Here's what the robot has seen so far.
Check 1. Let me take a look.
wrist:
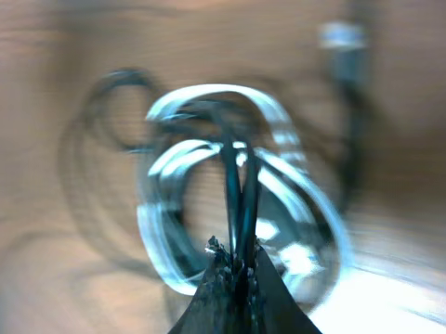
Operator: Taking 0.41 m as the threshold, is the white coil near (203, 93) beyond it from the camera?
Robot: Nope
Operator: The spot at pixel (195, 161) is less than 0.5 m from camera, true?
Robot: Yep
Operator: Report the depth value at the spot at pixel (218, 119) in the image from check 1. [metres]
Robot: 0.198
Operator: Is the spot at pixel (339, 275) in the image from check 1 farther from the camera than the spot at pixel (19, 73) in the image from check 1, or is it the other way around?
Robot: spot at pixel (19, 73) in the image from check 1
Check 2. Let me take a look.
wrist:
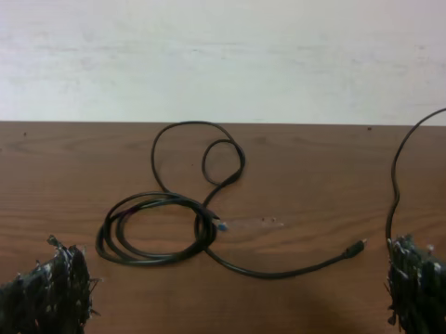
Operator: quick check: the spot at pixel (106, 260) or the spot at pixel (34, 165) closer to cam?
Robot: spot at pixel (106, 260)
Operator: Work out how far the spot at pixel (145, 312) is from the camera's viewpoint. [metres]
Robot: 0.262
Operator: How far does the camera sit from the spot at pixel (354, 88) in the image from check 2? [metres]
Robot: 0.585
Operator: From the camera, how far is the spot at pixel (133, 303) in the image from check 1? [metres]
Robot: 0.227
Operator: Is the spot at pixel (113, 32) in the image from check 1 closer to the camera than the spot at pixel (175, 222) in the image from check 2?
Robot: Yep
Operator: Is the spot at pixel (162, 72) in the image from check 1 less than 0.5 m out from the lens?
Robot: Yep
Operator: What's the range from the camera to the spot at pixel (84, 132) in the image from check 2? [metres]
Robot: 0.559
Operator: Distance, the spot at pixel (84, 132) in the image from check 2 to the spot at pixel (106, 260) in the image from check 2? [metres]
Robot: 0.324
